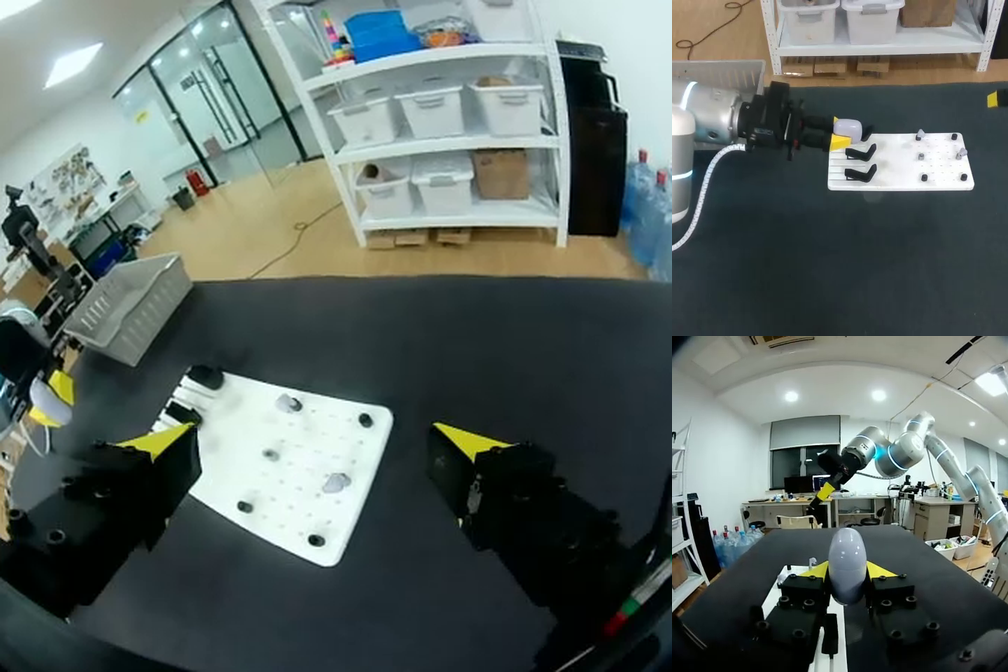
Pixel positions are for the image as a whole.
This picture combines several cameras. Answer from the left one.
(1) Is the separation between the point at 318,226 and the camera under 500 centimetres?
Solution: yep
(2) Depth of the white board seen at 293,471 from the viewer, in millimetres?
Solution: Estimated at 283 millimetres.
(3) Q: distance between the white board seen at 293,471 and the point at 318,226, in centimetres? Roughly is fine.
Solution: 207 centimetres
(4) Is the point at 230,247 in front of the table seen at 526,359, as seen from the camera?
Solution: nope
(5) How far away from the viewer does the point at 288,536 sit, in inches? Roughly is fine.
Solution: Around 10 inches.
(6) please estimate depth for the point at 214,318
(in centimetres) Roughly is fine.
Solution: I'd estimate 50 centimetres.
